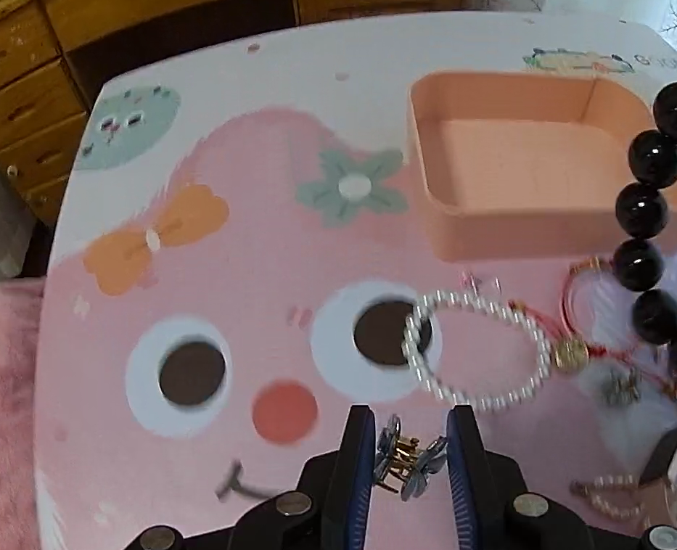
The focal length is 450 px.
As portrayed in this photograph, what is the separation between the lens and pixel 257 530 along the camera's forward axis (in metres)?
0.07

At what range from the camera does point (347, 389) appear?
8.66 inches

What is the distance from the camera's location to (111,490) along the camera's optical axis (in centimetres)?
20.2

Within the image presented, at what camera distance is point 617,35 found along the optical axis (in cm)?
39.6

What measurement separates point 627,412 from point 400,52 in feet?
1.14

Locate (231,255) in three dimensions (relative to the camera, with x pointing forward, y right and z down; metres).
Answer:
(0.271, -0.066, -0.012)

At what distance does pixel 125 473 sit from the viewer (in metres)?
0.21

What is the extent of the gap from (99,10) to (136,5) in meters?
0.08

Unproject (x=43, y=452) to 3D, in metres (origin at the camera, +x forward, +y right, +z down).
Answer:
(0.216, -0.187, 0.102)

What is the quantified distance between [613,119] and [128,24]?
0.86 m

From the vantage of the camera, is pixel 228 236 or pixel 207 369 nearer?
pixel 207 369

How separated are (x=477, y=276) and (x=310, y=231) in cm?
10.4

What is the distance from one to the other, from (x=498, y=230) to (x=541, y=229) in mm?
25

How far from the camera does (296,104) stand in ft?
1.12

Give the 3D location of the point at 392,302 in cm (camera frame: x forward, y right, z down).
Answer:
(24.3, 2.9, 1.5)

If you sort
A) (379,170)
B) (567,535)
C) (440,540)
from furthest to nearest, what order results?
(379,170) > (440,540) > (567,535)

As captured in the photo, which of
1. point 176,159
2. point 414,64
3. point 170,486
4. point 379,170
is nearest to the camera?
point 170,486

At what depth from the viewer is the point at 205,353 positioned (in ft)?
0.78

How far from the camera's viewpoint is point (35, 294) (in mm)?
484

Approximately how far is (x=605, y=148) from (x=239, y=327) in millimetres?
293

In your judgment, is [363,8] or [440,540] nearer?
[440,540]

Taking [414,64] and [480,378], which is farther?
[414,64]

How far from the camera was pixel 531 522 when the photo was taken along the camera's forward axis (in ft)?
0.20
